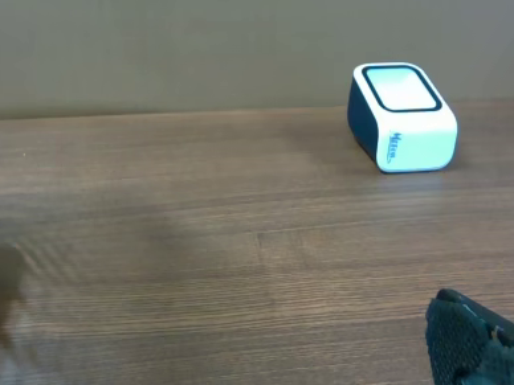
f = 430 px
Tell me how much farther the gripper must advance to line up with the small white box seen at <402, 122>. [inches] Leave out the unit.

13.9

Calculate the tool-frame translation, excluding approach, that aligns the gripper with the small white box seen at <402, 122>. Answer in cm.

right: 20.1; down: 8.7

